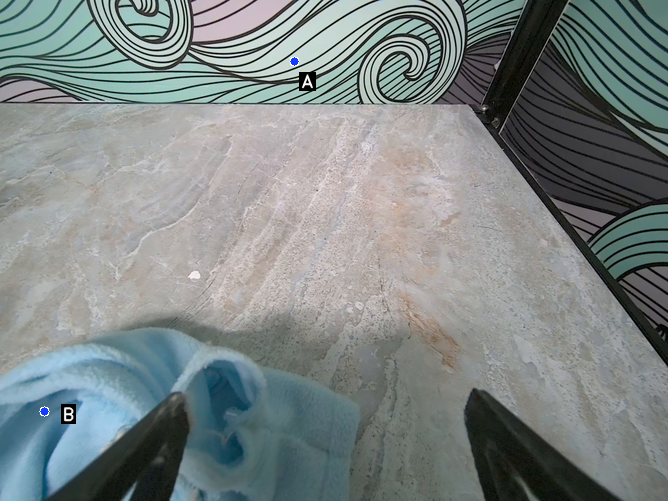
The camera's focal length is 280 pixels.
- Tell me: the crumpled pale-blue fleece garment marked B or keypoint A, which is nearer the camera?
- The crumpled pale-blue fleece garment marked B
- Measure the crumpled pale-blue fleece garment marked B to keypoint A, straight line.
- 0.405 metres
